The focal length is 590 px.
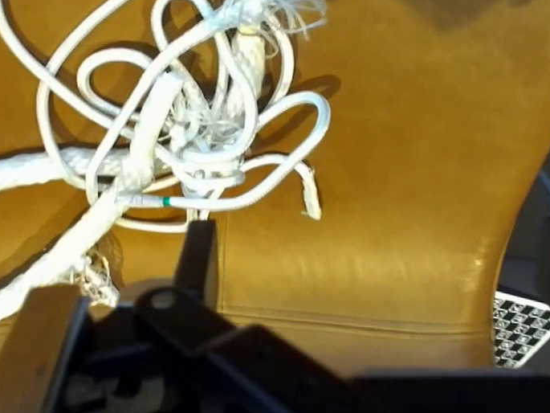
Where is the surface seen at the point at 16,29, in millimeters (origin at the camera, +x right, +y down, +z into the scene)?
(-139, -95, 311)

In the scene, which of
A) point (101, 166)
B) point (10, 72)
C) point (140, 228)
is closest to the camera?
point (10, 72)

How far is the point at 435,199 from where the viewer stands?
408 mm

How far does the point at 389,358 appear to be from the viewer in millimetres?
423

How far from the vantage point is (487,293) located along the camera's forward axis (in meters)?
0.437

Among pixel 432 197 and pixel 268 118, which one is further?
pixel 432 197

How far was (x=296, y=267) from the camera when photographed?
0.428 metres

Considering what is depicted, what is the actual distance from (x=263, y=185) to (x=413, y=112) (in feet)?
0.343

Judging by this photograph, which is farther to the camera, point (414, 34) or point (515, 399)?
point (414, 34)

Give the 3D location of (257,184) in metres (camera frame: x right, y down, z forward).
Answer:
(-0.012, -0.015, 0.391)

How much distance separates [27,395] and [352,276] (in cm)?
35.5

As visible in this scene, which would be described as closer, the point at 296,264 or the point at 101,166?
the point at 101,166

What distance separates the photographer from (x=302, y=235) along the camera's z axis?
1.375ft

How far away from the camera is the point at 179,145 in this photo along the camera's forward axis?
352mm

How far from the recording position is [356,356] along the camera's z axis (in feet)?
1.383

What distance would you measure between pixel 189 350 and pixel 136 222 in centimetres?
30.8

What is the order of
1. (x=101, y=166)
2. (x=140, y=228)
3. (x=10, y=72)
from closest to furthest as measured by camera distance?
(x=10, y=72) < (x=101, y=166) < (x=140, y=228)

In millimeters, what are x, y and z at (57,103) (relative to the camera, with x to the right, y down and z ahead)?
(-127, -61, 341)

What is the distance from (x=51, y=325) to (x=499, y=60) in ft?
1.034

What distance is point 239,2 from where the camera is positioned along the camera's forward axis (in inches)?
11.86

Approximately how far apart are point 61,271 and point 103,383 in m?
0.306

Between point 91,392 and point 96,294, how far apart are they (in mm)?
321

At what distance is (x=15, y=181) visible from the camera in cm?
35.6
